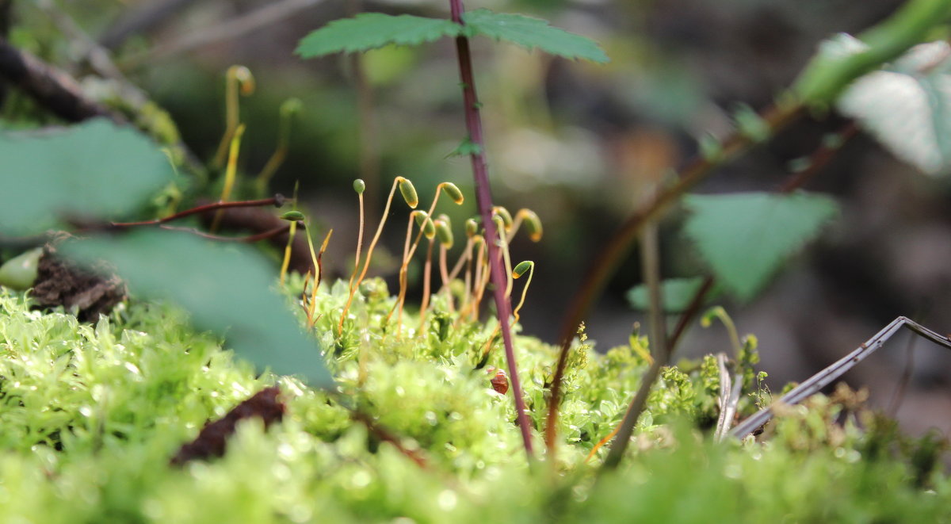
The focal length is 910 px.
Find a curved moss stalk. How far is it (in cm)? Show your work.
Location: (413, 204)
Endpoints: (337, 334), (407, 179)
Size in pixels = √((407 - 337)² + (334 - 179)²) = 170 px
Physical size ≈ 2.7 cm
Depth = focal length · physical size / size in pixels = 910 · 2.7 / 170 = 14.5 cm
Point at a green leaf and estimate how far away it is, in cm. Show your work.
Location: (213, 294)
Endpoints: (70, 241), (333, 381)
Size in pixels = √((333 - 70)² + (381 - 241)²) = 298 px
Physical size ≈ 3.4 cm
Depth = focal length · physical size / size in pixels = 910 · 3.4 / 298 = 10.4 cm
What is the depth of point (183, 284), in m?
0.10
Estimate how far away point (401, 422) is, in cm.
12.4
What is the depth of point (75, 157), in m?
0.11
